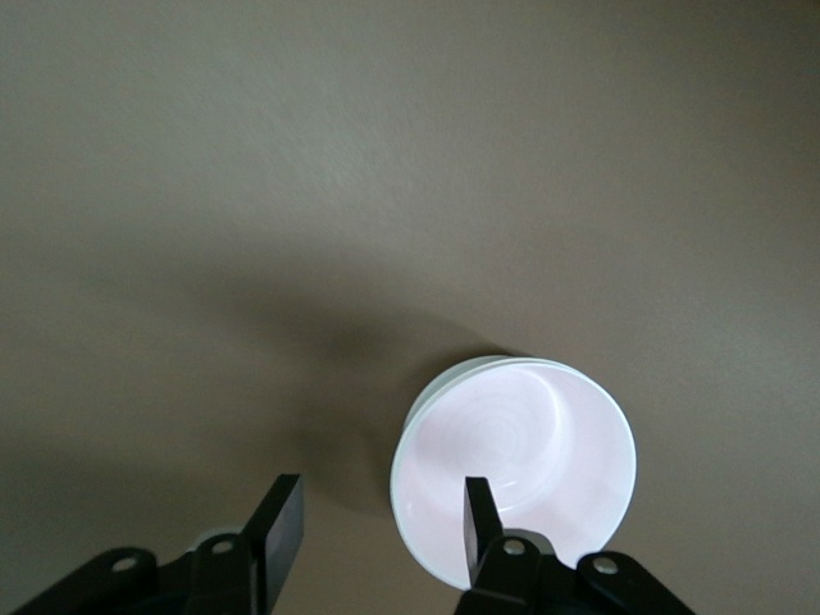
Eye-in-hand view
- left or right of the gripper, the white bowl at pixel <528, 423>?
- Right.
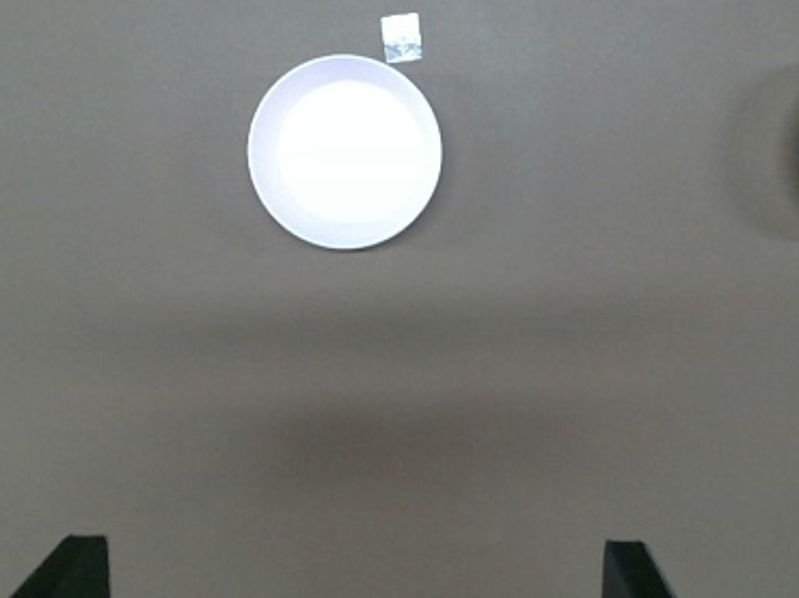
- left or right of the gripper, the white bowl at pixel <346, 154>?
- Left.
